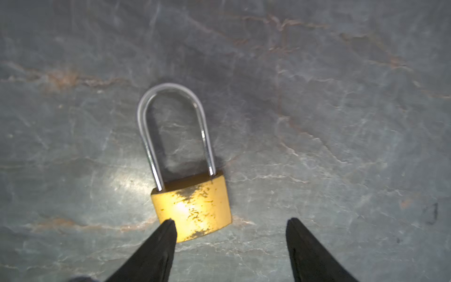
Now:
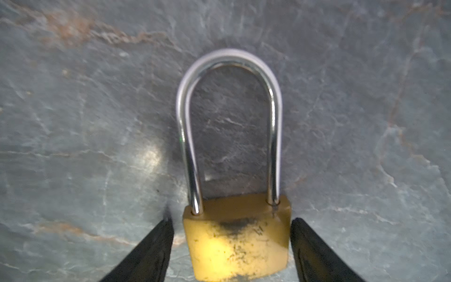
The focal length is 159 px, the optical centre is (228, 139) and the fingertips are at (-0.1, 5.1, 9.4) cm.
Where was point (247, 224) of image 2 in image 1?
[195, 190]
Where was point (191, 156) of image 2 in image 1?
[150, 150]
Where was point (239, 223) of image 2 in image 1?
[189, 190]
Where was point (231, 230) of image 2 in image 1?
[185, 196]
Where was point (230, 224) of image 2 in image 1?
[183, 192]
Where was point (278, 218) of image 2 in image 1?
[216, 184]
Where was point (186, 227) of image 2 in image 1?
[154, 201]
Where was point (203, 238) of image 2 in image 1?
[166, 207]
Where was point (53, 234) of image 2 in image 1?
[49, 230]
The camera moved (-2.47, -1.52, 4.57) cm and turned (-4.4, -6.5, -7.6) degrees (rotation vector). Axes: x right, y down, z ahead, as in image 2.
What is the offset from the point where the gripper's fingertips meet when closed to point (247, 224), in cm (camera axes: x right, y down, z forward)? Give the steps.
Same point in image 1: (195, 190)
Lens distortion: small
With the camera's turn undone = (195, 190) rotated by (4.4, 6.5, 7.6) degrees = (209, 173)
Shift in y = 173 − 224 = -51 px
Pixels from centre = 173 − 139 = 34 px
Depth = (focal length × move down − pixels from centre × move ahead) / shift = (159 × (-1.52) − 34 × 4.57) / (-51) = (-241.68 − 155.38) / (-51) = -397.06 / (-51) = 7.8 cm
Right of the camera ≈ 1.0 cm
Down from the camera ≈ 3.9 cm
From the fingertips = (right, down, depth) − fingertips = (1.0, 3.9, 7.8) − (-0.1, 5.1, 9.4) = (1.1, -1.2, -1.6) cm
If I closed now, would that point be between the fingertips? maybe
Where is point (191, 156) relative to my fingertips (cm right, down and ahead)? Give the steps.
Same point in image 1: (150, 150)
Lens distortion: small
With the camera's turn undone = (150, 150) rotated by (4.4, 6.5, 7.6) degrees = (171, 129)
Shift in y = 129 − 156 = -27 px
Pixels from centre = 129 − 139 = -10 px
Depth = (focal length × move down − pixels from centre × move ahead) / shift = (159 × (-1.52) − (-10) × 4.57) / (-27) = (-241.68 − (-45.7)) / (-27) = -195.98 / (-27) = 7.3 cm
Right of the camera = (x − centre x) × depth / focal length = (191 − 228) × 7.3 / 159 = -1.7 cm
Down from the camera = (y − centre y) × depth / focal length = (156 − 139) × 7.3 / 159 = 0.8 cm
From the fingertips = (right, down, depth) − fingertips = (-1.7, 0.8, 7.3) − (-0.1, 5.1, 9.4) = (-1.6, -4.3, -2.1) cm
If I closed now, would that point be between the fingertips? no
